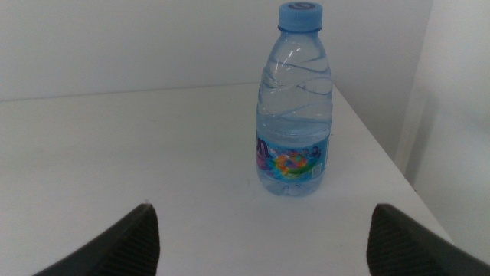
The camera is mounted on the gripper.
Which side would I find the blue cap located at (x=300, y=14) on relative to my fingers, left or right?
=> right
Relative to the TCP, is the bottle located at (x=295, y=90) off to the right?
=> yes
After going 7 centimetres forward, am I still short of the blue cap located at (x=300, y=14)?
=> yes
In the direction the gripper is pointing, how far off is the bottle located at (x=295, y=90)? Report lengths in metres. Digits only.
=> 0.157
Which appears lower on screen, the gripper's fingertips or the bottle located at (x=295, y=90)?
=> the gripper's fingertips
